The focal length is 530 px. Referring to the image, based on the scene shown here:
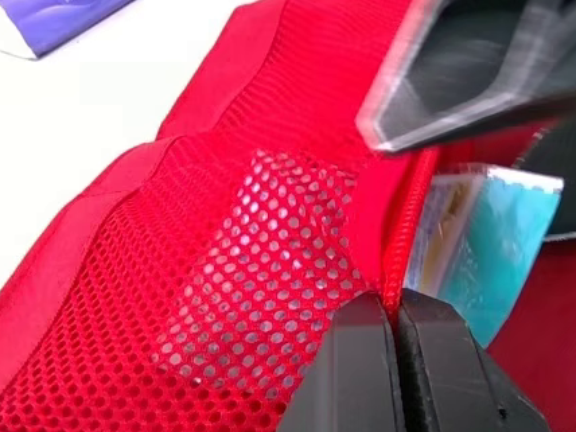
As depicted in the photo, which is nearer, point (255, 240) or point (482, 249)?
point (482, 249)

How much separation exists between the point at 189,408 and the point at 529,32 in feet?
0.33

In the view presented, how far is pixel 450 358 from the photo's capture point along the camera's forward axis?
0.219 feet

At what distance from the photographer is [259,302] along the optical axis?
13.0 cm

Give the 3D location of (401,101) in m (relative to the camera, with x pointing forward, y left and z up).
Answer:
(0.084, -0.018, 0.018)

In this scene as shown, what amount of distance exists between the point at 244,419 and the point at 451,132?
7.5 centimetres

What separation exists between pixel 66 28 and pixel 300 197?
0.36m

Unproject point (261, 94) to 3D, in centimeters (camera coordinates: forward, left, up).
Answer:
(22.2, 1.0, 4.9)

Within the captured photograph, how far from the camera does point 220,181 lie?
6.58 inches

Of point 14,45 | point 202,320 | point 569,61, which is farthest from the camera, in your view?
point 14,45

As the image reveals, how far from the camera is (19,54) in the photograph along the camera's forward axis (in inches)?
17.18

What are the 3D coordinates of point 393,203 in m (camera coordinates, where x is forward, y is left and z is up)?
(0.110, -0.022, 0.002)

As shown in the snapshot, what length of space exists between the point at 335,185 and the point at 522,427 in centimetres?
9.2

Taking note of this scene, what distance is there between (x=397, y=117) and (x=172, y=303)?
0.08 meters

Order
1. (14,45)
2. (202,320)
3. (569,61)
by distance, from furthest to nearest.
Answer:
(14,45) > (202,320) > (569,61)

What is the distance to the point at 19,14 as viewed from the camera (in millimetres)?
407

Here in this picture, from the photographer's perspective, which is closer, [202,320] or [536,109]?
[536,109]

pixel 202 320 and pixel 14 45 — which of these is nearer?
pixel 202 320

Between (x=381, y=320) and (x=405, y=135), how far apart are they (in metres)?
0.03

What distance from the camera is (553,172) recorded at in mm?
128

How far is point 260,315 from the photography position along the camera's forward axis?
12.8 cm

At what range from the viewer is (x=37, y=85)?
36.9 centimetres

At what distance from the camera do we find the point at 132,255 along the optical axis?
0.16m
